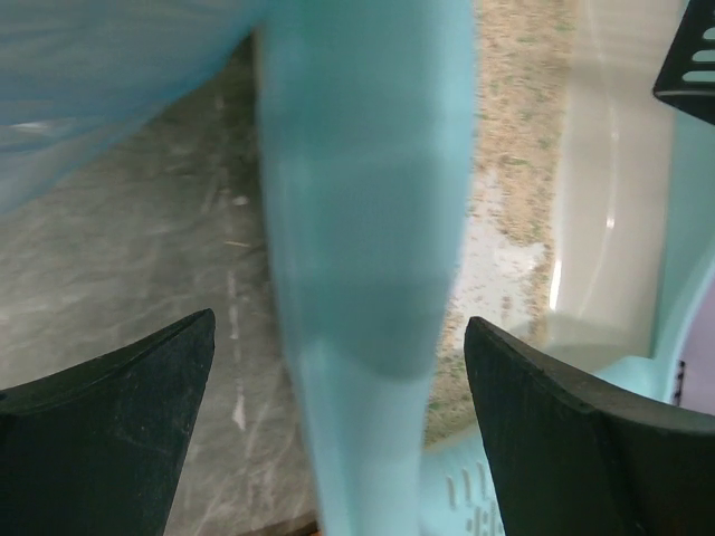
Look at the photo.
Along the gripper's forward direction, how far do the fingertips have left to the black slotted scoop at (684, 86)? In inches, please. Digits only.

5.2

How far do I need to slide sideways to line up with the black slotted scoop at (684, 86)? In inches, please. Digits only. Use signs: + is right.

+6.7

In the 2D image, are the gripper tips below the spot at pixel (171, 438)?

no

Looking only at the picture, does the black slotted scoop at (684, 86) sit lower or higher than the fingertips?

higher

